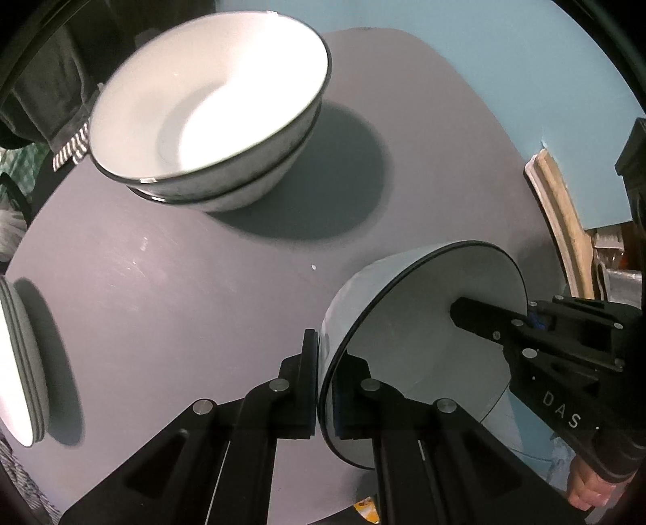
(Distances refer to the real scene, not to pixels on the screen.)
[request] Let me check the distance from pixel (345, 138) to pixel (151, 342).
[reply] 0.185 m
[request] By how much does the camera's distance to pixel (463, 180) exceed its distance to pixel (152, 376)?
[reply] 0.051 m
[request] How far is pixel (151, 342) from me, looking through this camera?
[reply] 0.122 m
